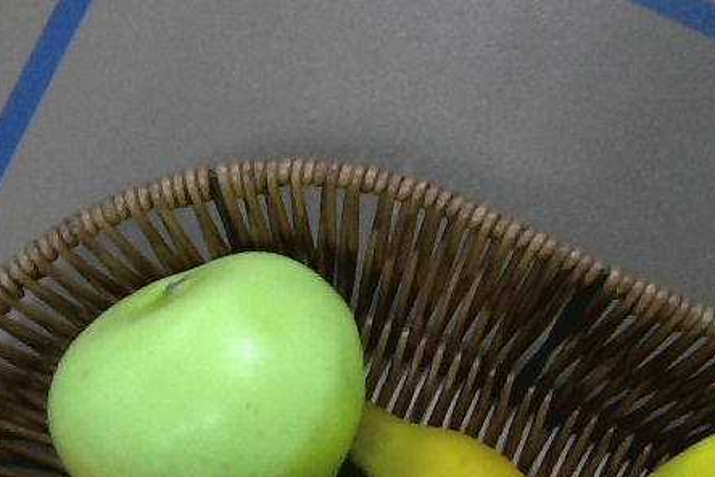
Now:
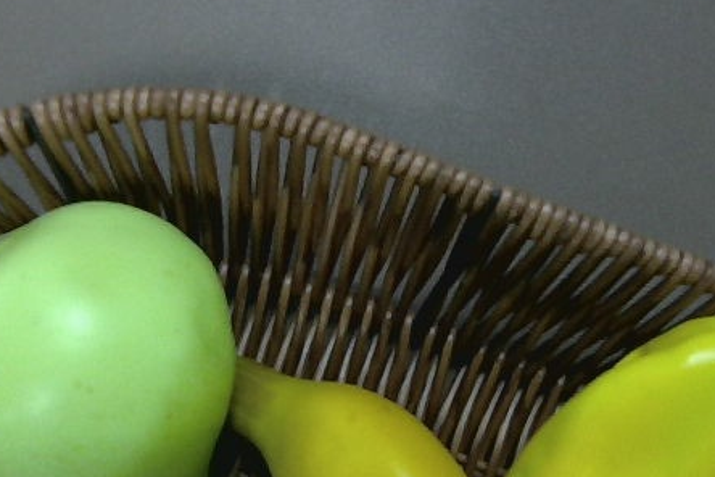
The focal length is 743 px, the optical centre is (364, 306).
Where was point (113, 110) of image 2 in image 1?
[283, 176]
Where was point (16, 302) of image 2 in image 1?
[202, 332]
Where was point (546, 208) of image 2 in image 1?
[650, 288]
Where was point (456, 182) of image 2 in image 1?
[570, 259]
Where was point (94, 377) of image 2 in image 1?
[260, 401]
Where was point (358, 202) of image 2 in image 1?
[478, 269]
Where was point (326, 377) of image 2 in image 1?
[431, 423]
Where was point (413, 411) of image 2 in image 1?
[510, 462]
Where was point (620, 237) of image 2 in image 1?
out of view
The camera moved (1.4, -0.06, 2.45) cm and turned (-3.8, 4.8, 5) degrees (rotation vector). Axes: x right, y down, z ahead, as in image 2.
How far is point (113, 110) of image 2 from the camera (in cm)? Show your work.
In image 1: (283, 176)
Lens distortion: small
Without the rotation = (283, 176) rotated by (3.8, -4.8, -5) degrees = (204, 133)
Parallax in x = 204 − 113 = 91 px
Pixels from centre = 204 − 364 = -160 px
Depth = (focal length × move right − pixels from centre × move ahead) ÷ parallax = (743 × 1.4 − (-160) × 2.45) ÷ 91 = (1040.2 − (-392)) ÷ 91 = 1432.2 ÷ 91 = 15.7 cm
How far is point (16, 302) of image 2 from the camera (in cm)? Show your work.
In image 1: (202, 332)
Lens distortion: small
Without the rotation = (202, 332) rotated by (3.8, -4.8, -5) degrees = (136, 300)
Parallax in x = 136 − 16 = 120 px
Pixels from centre = 136 − 364 = -228 px
Depth = (focal length × move right − pixels from centre × move ahead) ÷ parallax = (743 × 1.4 − (-228) × 2.45) ÷ 120 = (1040.2 − (-558.6)) ÷ 120 = 1598.8 ÷ 120 = 13.3 cm
